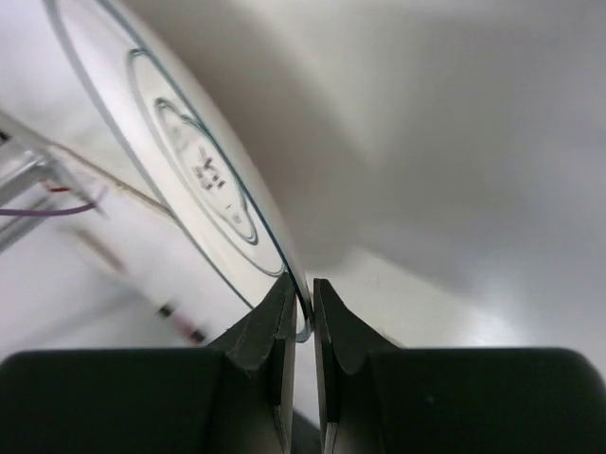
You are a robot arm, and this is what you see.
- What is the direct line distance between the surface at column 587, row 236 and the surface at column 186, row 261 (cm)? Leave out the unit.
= 36.1
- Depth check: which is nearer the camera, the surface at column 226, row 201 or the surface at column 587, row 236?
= surface at column 587, row 236
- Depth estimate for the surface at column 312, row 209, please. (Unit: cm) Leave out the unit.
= 16.6
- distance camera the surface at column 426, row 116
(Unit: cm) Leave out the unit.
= 9.9
